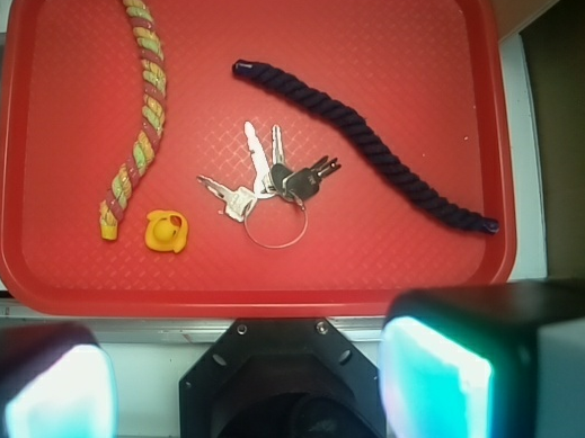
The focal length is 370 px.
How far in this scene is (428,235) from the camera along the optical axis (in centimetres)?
34.6

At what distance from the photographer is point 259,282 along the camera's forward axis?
327 mm

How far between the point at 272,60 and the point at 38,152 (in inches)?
9.22

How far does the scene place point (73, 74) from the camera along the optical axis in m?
0.324

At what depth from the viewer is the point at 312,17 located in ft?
1.140

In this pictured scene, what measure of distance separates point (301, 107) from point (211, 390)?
0.842ft

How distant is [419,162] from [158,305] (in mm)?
264

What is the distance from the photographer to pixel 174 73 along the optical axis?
33.0 cm

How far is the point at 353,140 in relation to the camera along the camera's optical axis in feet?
1.108

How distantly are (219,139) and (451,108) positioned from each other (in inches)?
8.61

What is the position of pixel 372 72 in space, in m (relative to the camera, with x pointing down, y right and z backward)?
(-0.137, 0.075, -0.351)

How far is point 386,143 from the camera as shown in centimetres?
34.6

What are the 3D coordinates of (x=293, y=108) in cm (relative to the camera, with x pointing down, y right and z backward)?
(-10.0, 0.2, -33.9)

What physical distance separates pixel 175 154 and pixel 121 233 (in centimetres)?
8.6

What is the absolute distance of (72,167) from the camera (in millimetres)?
318

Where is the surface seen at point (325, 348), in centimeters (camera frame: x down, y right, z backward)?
(10.7, 2.7, -31.0)

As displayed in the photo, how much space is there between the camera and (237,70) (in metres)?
0.329

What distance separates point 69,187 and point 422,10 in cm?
37.6
